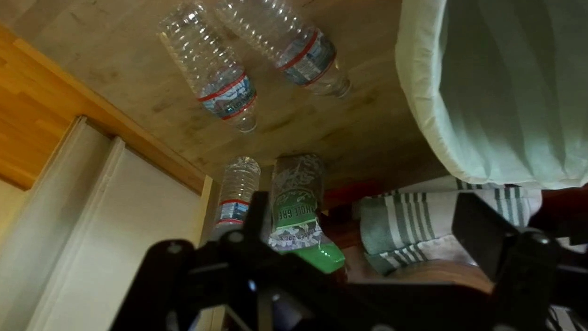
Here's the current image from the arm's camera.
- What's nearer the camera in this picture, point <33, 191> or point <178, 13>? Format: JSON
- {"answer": "point <178, 13>"}
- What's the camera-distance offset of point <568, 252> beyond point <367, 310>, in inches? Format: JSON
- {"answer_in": 1.6}
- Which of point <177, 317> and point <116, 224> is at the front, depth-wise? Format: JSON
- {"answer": "point <177, 317>"}
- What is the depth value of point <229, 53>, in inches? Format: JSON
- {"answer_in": 17.0}
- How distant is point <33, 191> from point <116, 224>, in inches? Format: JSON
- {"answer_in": 15.2}
